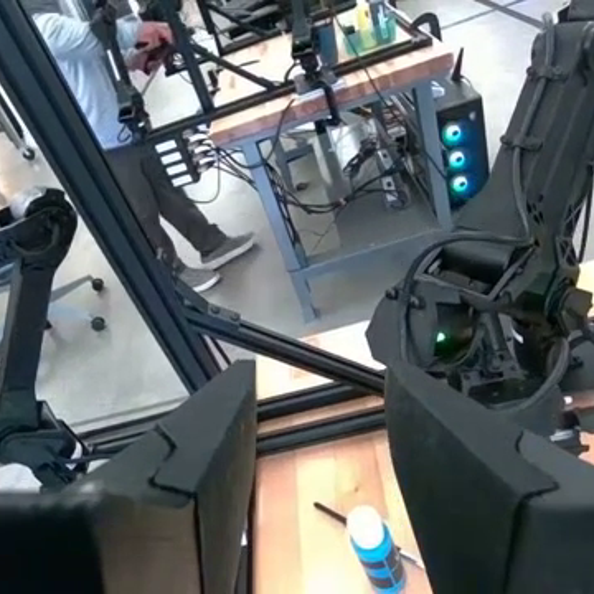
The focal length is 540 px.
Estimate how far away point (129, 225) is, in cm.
47.0
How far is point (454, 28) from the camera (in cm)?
425.7
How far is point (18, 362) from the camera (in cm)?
59.6
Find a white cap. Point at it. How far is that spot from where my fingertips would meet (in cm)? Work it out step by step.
Where the fingertips would meet: pixel (328, 383), depth: about 10.9 cm
White cap: pixel (365, 525), depth: about 43.8 cm
Ahead = object depth - fingertip depth = 43.8 - 10.9 = 32.9 cm
Right of the fingertips: about 6.3 cm
Down from the fingertips: about 17.3 cm
Straight-line distance = sqrt(ahead^2 + right^2 + down^2) = sqrt(32.9^2 + 6.3^2 + 17.3^2) = 37.7 cm
